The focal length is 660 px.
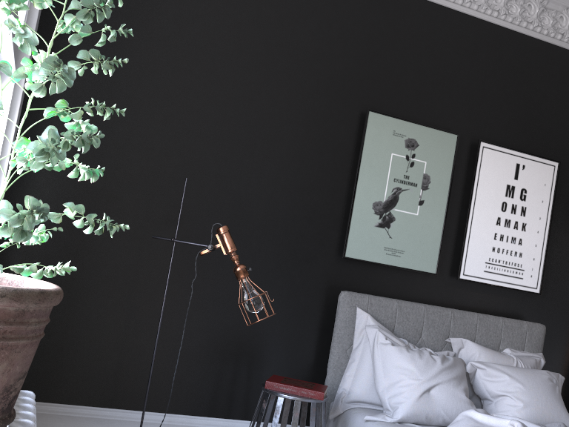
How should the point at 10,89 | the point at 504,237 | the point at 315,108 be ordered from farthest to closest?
1. the point at 504,237
2. the point at 315,108
3. the point at 10,89

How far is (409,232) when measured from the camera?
189 inches

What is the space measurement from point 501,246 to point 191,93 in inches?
104

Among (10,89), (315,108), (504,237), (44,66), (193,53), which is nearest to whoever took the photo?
(44,66)

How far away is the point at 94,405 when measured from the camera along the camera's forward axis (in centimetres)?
403

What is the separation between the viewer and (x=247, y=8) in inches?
175

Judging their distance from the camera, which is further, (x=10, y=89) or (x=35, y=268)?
(x=10, y=89)

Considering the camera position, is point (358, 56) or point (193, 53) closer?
point (193, 53)

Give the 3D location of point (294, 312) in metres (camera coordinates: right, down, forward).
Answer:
(0.07, 0.68, 4.53)

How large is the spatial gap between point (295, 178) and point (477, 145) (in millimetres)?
1538

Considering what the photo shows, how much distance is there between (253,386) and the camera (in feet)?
14.5

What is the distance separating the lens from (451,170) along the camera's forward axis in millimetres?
4948

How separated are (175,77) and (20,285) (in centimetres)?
296

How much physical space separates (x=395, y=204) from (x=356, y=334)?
99cm

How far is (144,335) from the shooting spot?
13.6 ft

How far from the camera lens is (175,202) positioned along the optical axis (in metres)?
4.24

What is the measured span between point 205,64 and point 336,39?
99 cm

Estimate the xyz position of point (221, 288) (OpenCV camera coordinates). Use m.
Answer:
(-0.42, 0.49, 4.34)

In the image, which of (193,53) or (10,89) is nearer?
(10,89)

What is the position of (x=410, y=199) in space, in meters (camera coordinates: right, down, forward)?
(0.91, -0.10, 4.82)

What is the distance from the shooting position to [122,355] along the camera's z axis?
410 centimetres

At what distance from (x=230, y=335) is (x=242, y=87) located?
1664 millimetres

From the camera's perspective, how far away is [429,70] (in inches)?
195
